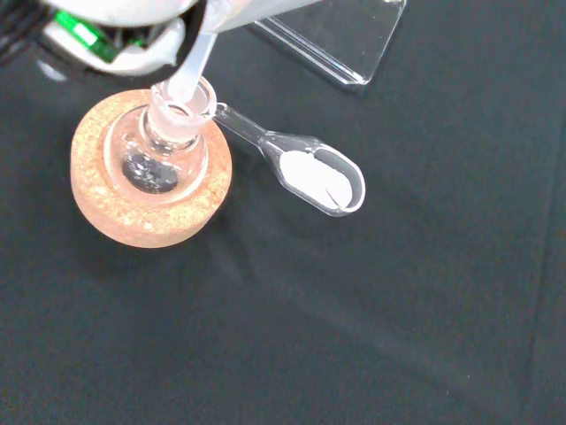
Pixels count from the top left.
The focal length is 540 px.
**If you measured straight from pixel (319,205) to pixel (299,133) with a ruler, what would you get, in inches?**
My estimate is 2.0in.

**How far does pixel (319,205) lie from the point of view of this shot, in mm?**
Around 327mm.

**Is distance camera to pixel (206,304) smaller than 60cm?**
Yes

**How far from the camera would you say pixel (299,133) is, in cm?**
34.6cm.

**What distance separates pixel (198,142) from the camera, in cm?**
Depth: 26.3cm.

